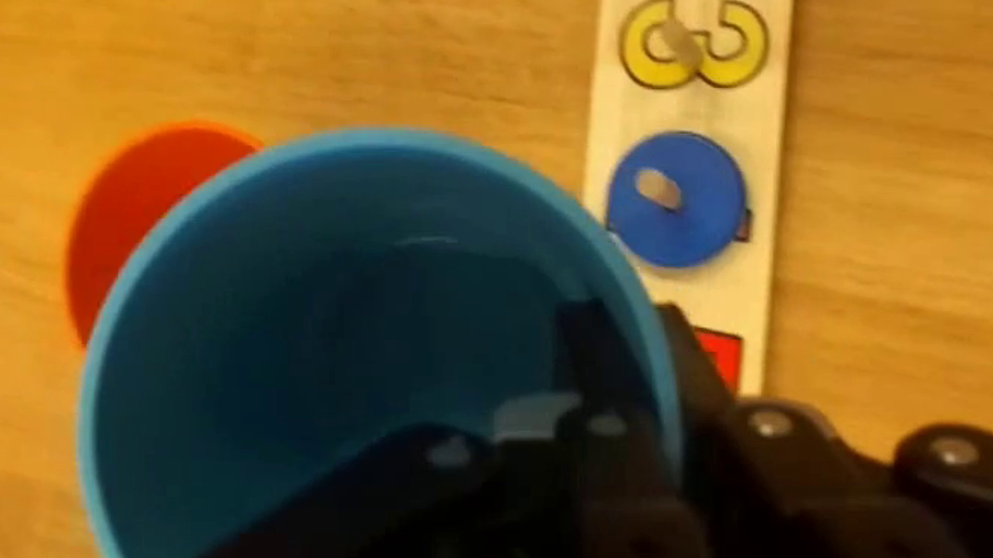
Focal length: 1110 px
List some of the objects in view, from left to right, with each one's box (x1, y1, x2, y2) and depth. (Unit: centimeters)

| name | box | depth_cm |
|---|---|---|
| orange plastic cup | [65, 123, 262, 344] | 29.8 |
| blue wooden disc | [606, 132, 747, 268] | 30.4 |

